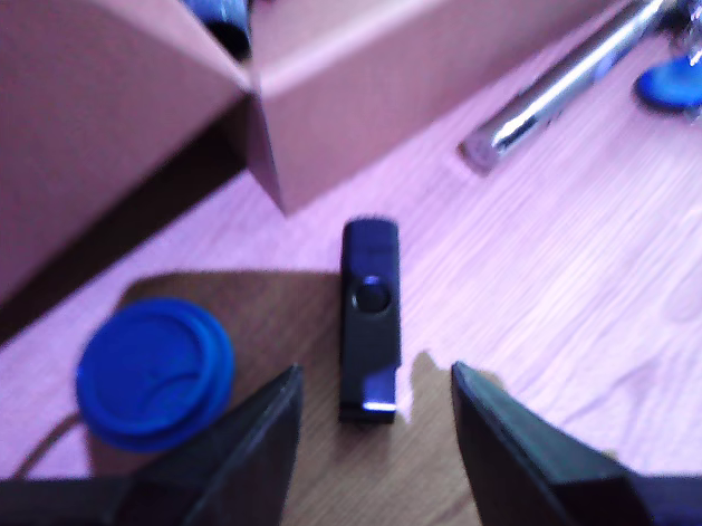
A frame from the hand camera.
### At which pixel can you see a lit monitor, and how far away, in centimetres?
No lit monitor in view, so I can't say.

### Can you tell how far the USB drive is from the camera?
about 16.0 centimeters

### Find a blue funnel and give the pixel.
I can't tell, because I don't see any blue funnel.

